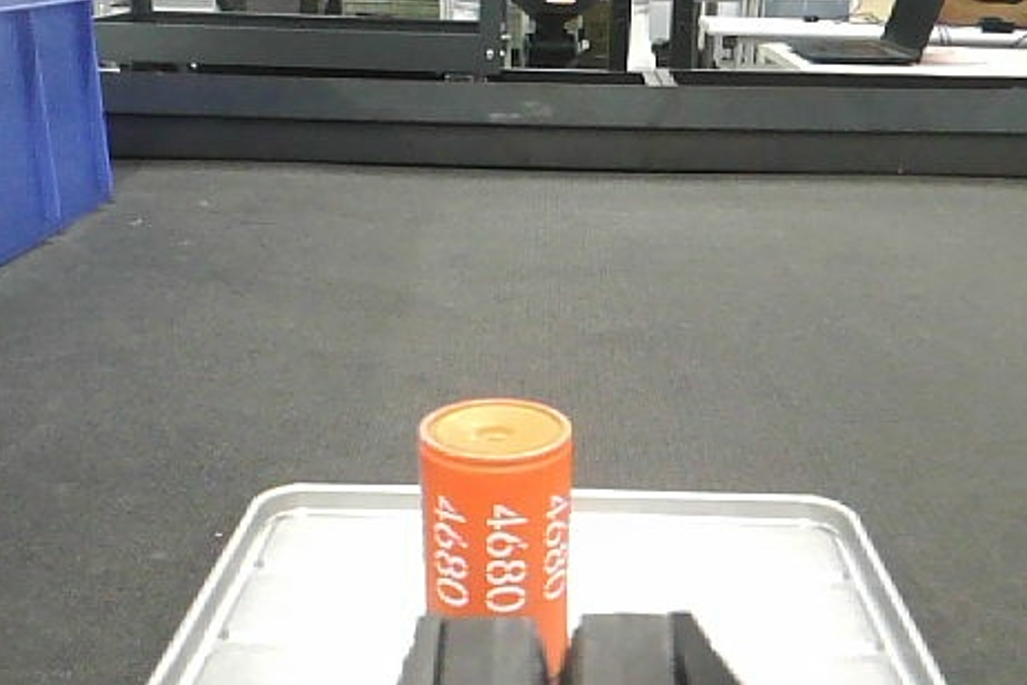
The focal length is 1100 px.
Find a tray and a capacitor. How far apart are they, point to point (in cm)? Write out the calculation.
Tray: at (721, 603), depth ≈ 38.1 cm
Capacitor: at (494, 517), depth ≈ 28.3 cm
Gap in the image plane ≈ 8.5 cm
Depth gap = 38.1 − 28.3 = 9.8 cm
Total distance = √(gap in the image plane² + depth gap²) = √(8.5² + 9.8²) = 13.0 cm
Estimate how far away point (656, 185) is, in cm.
97.1
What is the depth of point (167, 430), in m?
0.51
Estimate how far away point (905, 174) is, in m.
1.02
